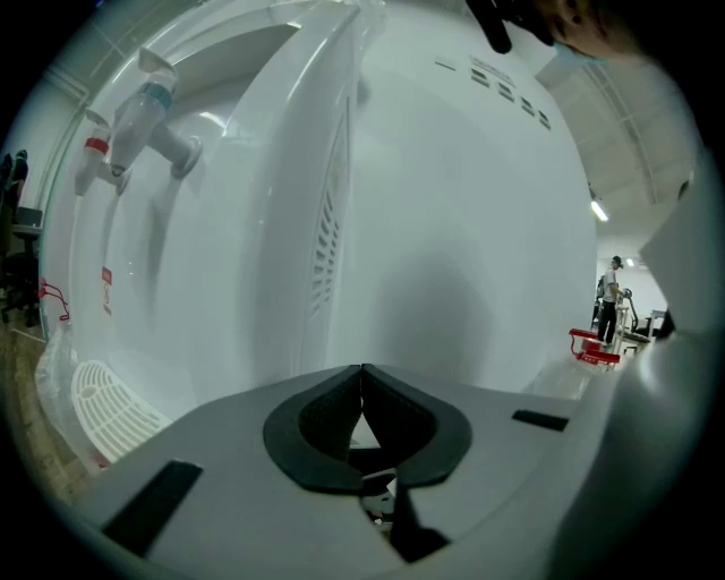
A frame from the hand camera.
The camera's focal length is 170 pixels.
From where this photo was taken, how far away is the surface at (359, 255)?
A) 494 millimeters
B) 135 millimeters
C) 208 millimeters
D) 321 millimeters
D) 321 millimeters
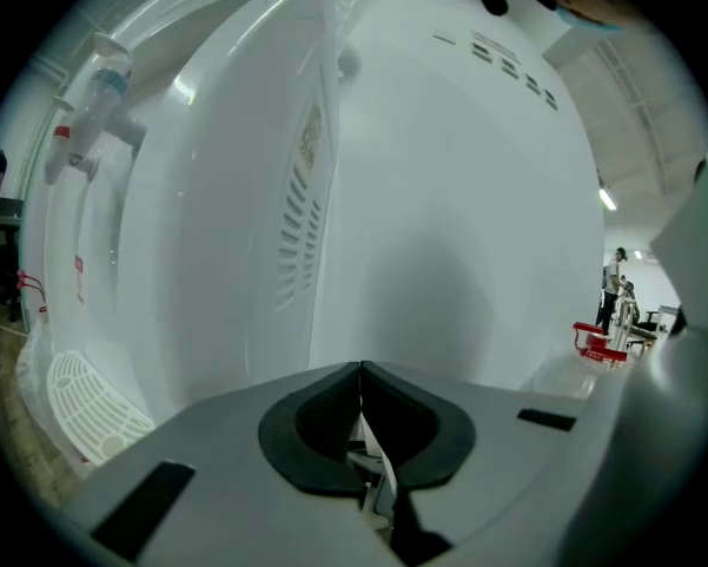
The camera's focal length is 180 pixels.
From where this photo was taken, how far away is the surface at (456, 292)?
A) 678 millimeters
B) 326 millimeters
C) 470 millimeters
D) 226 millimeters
B) 326 millimeters
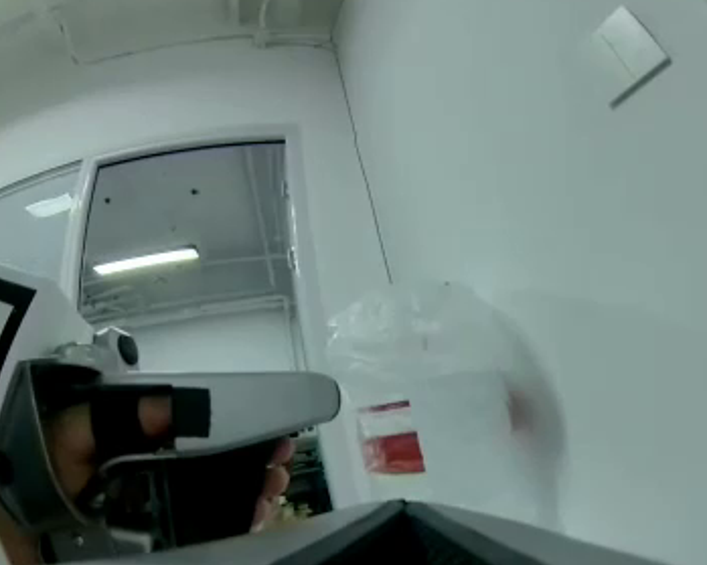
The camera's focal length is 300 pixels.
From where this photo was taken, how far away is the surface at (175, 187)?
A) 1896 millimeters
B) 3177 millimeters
B) 3177 millimeters
